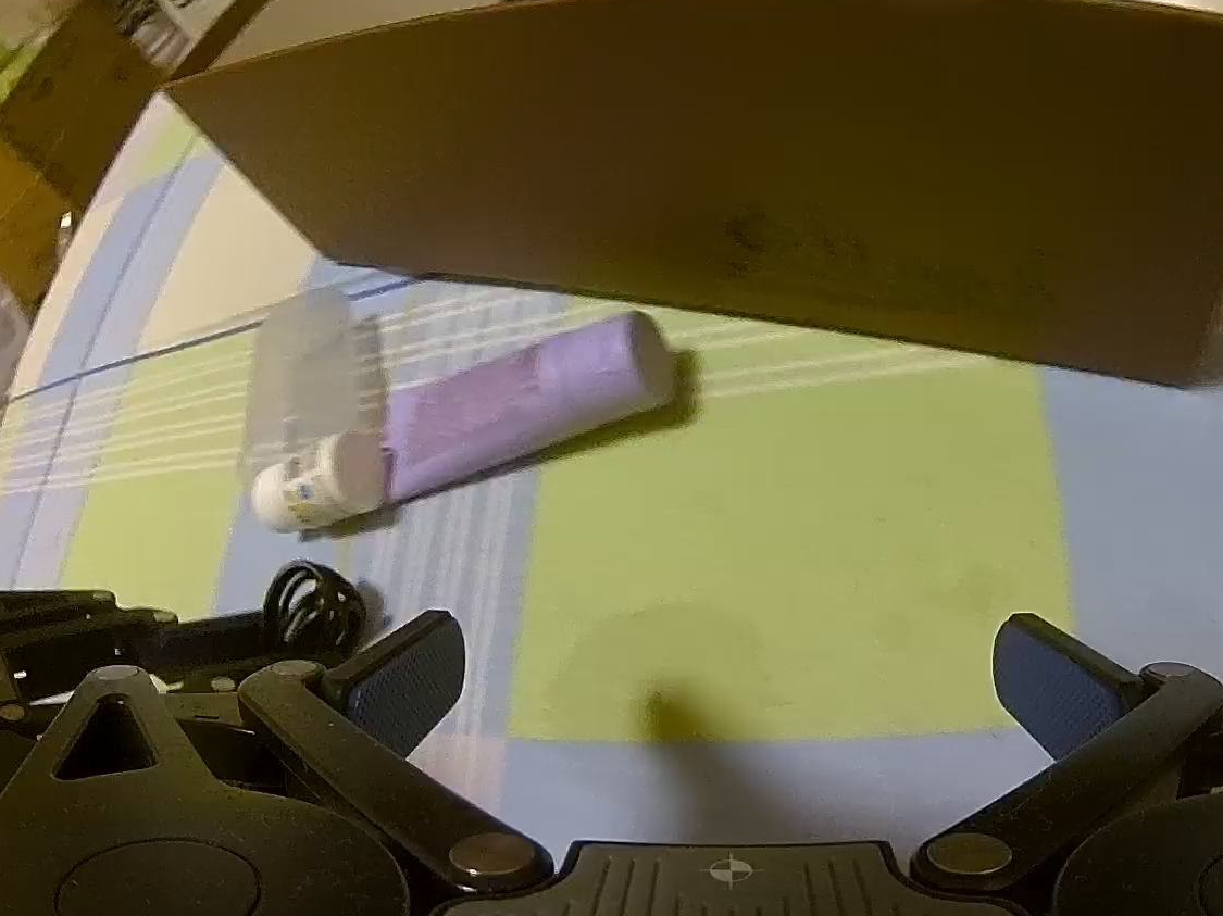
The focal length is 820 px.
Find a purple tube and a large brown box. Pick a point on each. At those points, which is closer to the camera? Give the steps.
Purple tube: at (487, 415), depth ~ 23.7 cm
Large brown box: at (1006, 171), depth ~ 15.0 cm
Comparison: 15.0 < 23.7
Answer: large brown box
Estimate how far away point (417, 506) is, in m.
0.254
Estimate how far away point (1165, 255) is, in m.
0.152
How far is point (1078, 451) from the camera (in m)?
0.196
